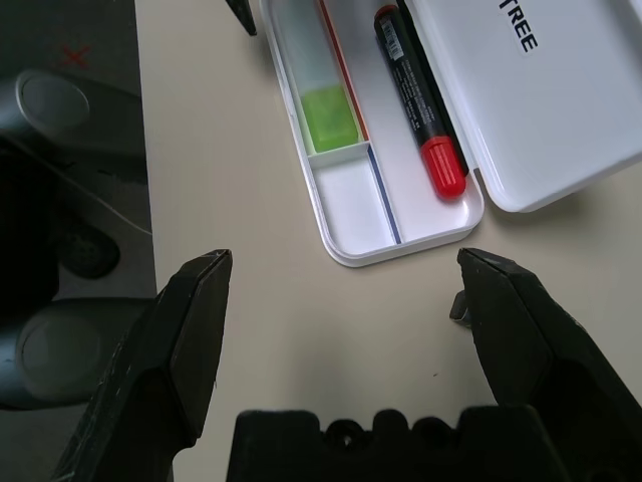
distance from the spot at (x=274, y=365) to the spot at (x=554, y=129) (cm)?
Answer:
17.3 cm.
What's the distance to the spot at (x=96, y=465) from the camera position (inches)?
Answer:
2.3 in.
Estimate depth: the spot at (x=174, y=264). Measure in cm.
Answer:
21.2 cm.
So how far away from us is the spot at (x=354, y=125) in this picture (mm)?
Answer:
221 mm.
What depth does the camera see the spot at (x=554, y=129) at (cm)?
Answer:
17.8 cm.
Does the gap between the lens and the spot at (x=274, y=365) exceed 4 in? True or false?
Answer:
True.
